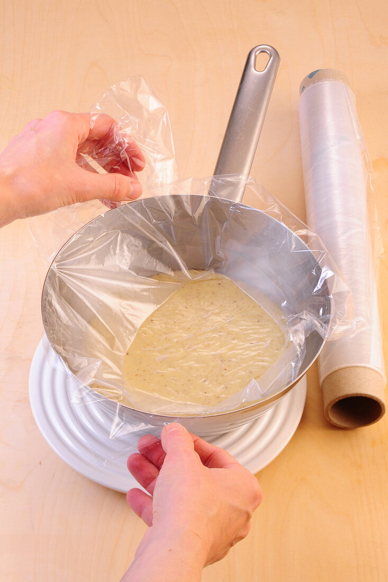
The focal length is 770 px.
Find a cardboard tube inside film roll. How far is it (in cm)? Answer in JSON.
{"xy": [342, 244], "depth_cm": 59.2}
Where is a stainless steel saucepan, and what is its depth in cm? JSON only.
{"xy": [196, 249], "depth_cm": 62.5}
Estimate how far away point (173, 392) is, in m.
0.534
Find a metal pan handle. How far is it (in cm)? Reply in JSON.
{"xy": [247, 116], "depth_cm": 59.9}
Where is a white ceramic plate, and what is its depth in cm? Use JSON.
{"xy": [113, 453], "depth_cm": 52.1}
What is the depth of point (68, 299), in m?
0.555
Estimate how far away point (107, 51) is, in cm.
80.4
